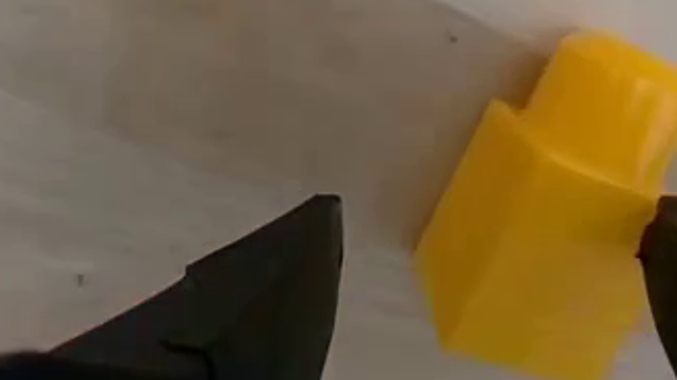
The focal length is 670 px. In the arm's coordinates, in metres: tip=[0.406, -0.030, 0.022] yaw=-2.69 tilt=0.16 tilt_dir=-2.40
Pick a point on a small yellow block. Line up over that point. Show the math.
Small yellow block: pixel (558, 209)
Going straight down, the gripper lands at: (493, 204)
Offset right in the picture ≈ 0.009 m
Offset up in the picture ≈ 0.001 m
Picture right, in the arm's axes = (cos(yaw), sin(yaw)) = (cos(-2.69), sin(-2.69)) = (-0.900, -0.436)
Picture up, in the arm's axes = (-sin(yaw), cos(yaw)) = (0.436, -0.900)
Move = offset right × picture right + offset up × picture up = 0.009 × (-0.900, -0.436) + 0.001 × (0.436, -0.900) = (-0.008, -0.005) m
New position = tip + move = (0.406, -0.030) + (-0.008, -0.005) = (0.398, -0.035) m
Length of the move = √((-0.008)² + (-0.005)²) = 0.009 m
Lined up to begin with (within 0.02 m)? 0.009 < 0.02, so yes
